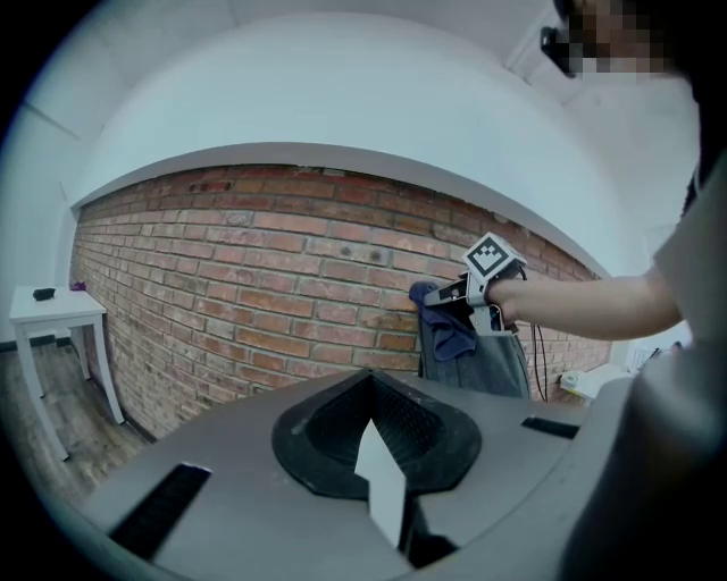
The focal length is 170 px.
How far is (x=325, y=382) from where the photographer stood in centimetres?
9.1

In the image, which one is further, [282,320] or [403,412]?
[282,320]

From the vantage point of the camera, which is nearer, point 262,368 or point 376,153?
point 376,153

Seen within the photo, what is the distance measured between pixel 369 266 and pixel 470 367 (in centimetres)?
34.6

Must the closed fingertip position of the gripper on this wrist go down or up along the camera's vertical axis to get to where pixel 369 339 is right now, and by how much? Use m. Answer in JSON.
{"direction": "down", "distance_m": 0.092}

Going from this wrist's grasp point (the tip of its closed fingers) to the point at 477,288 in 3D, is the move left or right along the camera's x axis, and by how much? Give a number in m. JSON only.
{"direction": "right", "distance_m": 0.167}

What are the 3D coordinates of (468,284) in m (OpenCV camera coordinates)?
(0.167, -0.007, 0.251)

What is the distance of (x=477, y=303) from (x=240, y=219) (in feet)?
2.120

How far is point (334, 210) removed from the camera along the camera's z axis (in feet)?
1.525

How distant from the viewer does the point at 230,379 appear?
0.428 meters

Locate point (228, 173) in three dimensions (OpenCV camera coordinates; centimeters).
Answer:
(-47.6, -40.4, 43.3)

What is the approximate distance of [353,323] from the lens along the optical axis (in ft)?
1.526

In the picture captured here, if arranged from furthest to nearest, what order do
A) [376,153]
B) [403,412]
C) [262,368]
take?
[262,368] > [376,153] > [403,412]

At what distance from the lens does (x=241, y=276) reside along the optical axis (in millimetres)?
439

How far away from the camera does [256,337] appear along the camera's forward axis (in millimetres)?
440

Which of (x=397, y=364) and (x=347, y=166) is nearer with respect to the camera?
(x=347, y=166)

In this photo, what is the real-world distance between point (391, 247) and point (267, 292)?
376 mm

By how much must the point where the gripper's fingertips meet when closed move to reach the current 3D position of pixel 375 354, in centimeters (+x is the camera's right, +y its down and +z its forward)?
(2.1, 13.6, 35.9)

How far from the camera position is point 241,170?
17.21 inches

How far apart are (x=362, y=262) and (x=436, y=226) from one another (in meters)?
0.259

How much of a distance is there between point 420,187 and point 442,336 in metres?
0.453

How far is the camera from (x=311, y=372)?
452mm

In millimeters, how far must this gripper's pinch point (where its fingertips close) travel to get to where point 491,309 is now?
232

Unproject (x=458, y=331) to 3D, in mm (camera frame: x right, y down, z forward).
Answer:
(185, 86, 309)

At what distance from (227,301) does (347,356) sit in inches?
15.59

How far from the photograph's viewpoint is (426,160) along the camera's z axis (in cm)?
33.9

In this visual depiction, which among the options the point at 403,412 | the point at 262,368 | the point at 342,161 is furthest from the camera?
the point at 262,368
